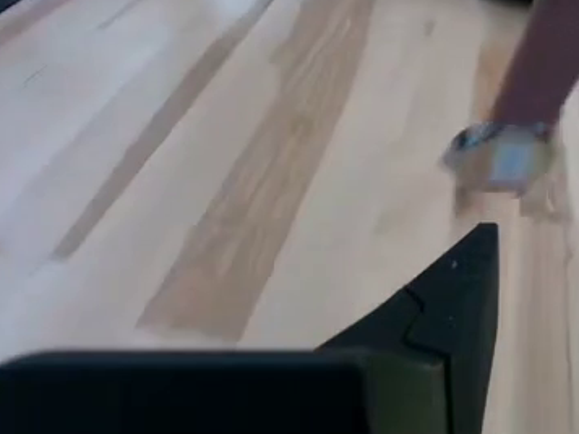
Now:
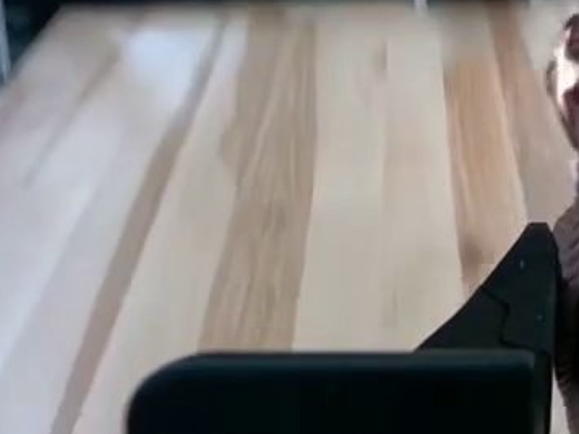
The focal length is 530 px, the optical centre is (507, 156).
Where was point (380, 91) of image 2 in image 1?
[421, 52]
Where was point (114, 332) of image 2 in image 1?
[147, 167]
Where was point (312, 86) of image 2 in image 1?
[363, 30]
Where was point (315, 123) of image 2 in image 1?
[358, 60]
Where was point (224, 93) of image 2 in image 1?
[287, 12]
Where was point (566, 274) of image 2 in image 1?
on the gripper
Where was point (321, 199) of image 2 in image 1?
[349, 120]
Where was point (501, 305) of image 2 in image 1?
on the gripper
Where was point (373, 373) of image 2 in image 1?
on the gripper
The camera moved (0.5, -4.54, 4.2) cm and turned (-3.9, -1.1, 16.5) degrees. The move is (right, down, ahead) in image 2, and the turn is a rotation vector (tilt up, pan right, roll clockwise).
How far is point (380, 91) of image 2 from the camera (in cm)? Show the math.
In image 1: (421, 52)
Lens distortion: small
Without the rotation = (421, 52) rotated by (3.9, 1.1, -16.5) degrees = (399, 43)
Parallax in y = 43 - 91 = -48 px
Pixels from centre = 43 - 156 = -113 px
Depth = (focal length * move down - pixels from centre * move ahead) / parallax = (530 * (-4.54) - (-113) * 4.2) / (-48) = (-2406.2 - (-474.6)) / (-48) = -1931.6 / (-48) = 40.2 cm
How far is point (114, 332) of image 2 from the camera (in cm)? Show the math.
In image 1: (147, 167)
Lens distortion: small
Without the rotation = (147, 167) rotated by (3.9, 1.1, -16.5) degrees = (176, 230)
Parallax in y = 230 - 332 = -102 px
Pixels from centre = 230 - 156 = 74 px
Depth = (focal length * move down - pixels from centre * move ahead) / parallax = (530 * (-4.54) - 74 * 4.2) / (-102) = (-2406.2 - 310.8) / (-102) = -2717 / (-102) = 26.6 cm
